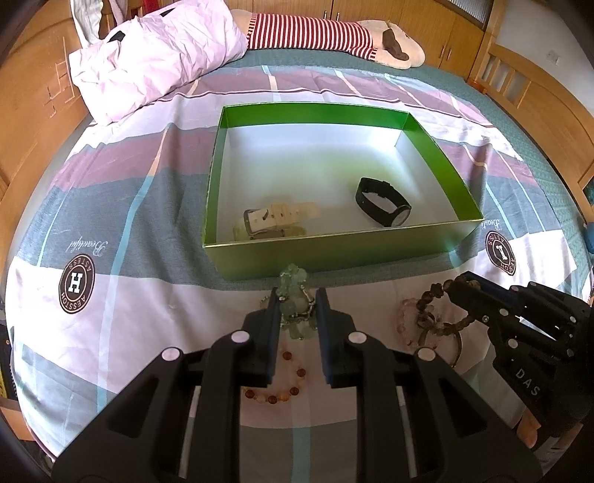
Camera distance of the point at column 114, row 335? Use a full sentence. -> The point at column 114, row 335 lies at roughly 0.164 metres from the camera.
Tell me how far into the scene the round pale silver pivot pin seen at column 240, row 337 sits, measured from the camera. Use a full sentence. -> From the viewpoint of this photo, the round pale silver pivot pin seen at column 240, row 337 is 0.074 metres away.
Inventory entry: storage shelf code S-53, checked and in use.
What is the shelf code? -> S-53
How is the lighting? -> Bright and fairly even
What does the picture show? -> A black gripper holds a pale green beaded bracelet over a bed, where an open green box with a white interior holds a black wristband and a pale-strapped item, with more beaded bracelets nearby.
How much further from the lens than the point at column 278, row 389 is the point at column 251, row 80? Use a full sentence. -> The front-to-back separation from the point at column 278, row 389 back to the point at column 251, row 80 is 0.302 metres.
